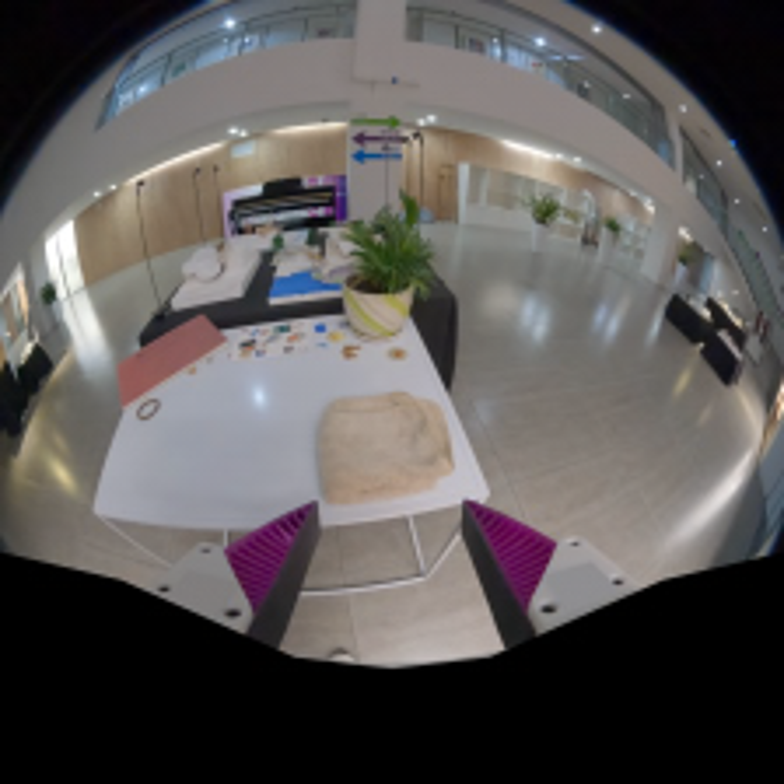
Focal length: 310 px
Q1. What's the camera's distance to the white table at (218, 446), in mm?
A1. 521 mm

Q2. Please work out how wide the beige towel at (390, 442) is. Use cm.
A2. 22.1 cm

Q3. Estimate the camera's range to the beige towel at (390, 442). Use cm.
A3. 52.4 cm

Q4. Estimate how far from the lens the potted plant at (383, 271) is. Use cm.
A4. 65.6 cm

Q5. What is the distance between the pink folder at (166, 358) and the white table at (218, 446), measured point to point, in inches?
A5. 16.5 in

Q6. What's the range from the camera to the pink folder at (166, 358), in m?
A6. 0.704 m

